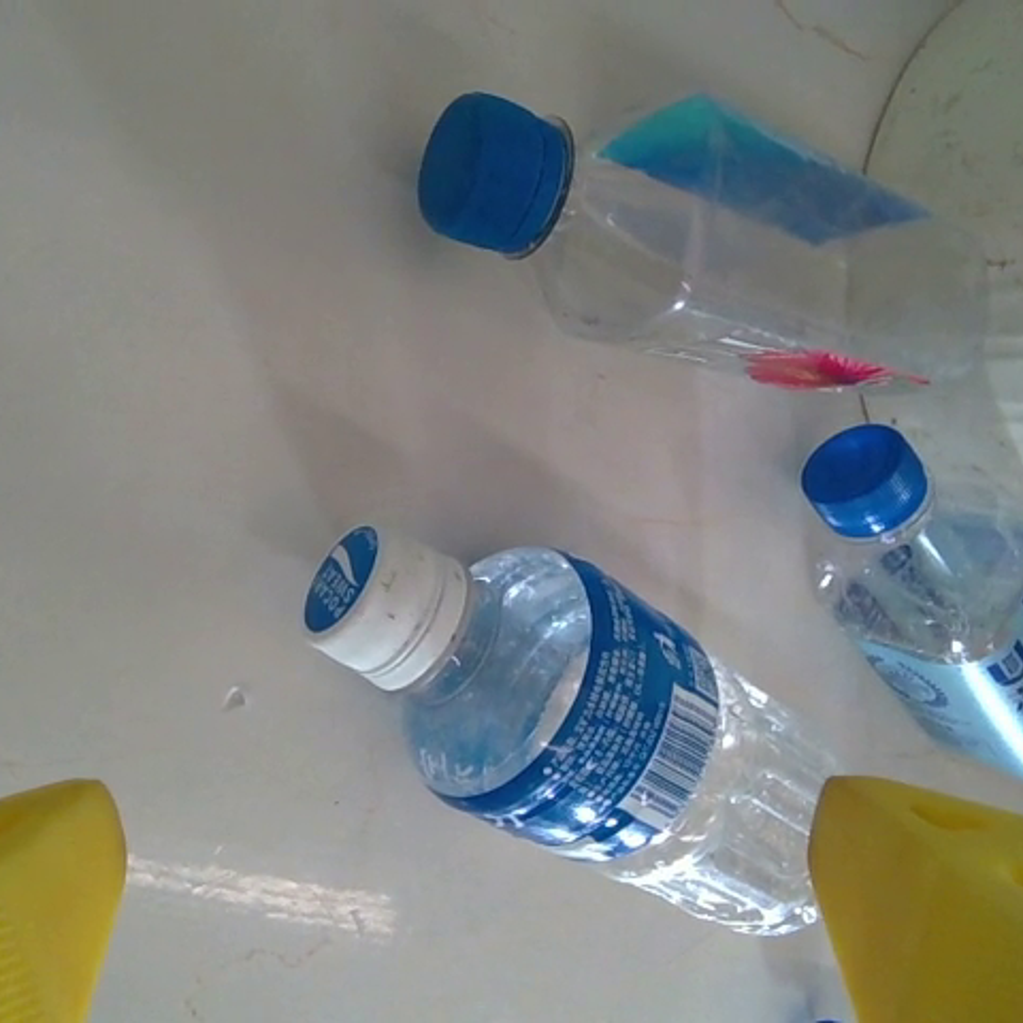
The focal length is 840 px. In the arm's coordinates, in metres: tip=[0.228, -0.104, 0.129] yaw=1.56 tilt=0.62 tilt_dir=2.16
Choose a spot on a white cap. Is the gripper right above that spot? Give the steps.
White cap: at (386, 608)
Where the gripper would land: (211, 617)
Error right in the image ≈ 0.022 m
Error up in the image ≈ 0.008 m
Image right, in the arm's axes = (cos(yaw), sin(yaw)) = (cos(1.56), sin(1.56)) = (0.011, 1.000)
Image up, in the arm's axes = (-sin(yaw), cos(yaw)) = (-1.000, 0.011)
Move = error right × image right + error up × image up = 0.022 × (0.011, 1.000) + 0.008 × (-1.000, 0.011) = (-0.008, 0.022) m
New position = tip + move = (0.228, -0.104) + (-0.008, 0.022) = (0.220, -0.082) m
Distance to move = √((-0.008)² + 0.022²) = 0.023 m
Lined up (within 0.02 m)? 0.023 ≥ 0.02, so no
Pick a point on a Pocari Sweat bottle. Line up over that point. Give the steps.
Pocari Sweat bottle: at (570, 719)
Where the gripper would land: (211, 617)
Error right in the image ≈ 0.054 m
Error up in the image ≈ -0.014 m
Image right, in the arm's axes = (cos(yaw), sin(yaw)) = (cos(1.56), sin(1.56)) = (0.011, 1.000)
Image up, in the arm's axes = (-sin(yaw), cos(yaw)) = (-1.000, 0.011)
Move = error right × image right + error up × image up = 0.054 × (0.011, 1.000) + (-0.014) × (-1.000, 0.011) = (0.015, 0.054) m
New position = tip + move = (0.228, -0.104) + (0.015, 0.054) = (0.243, -0.050) m
Distance to move = √(0.015² + 0.054²) = 0.056 m
Lined up to begin with (within 0.02 m)? 0.056 ≥ 0.02, so no
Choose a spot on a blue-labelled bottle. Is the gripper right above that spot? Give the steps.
Blue-labelled bottle: at (940, 574)
Where the gripper would land: (211, 617)
Error right in the image ≈ 0.206 m
Error up in the image ≈ -0.005 m (measured parallel to the ground, though from here the point appears above the landing spot)
Image right, in the arm's axes = (cos(yaw), sin(yaw)) = (cos(1.56), sin(1.56)) = (0.011, 1.000)
Image up, in the arm's axes = (-sin(yaw), cos(yaw)) = (-1.000, 0.011)
Move = error right × image right + error up × image up = 0.206 × (0.011, 1.000) + (-0.005) × (-1.000, 0.011) = (0.007, 0.206) m
New position = tip + move = (0.228, -0.104) + (0.007, 0.206) = (0.235, 0.102) m
Distance to move = √(0.007² + 0.206²) = 0.206 m
Lined up (within 0.02 m)? 0.206 ≥ 0.02, so no
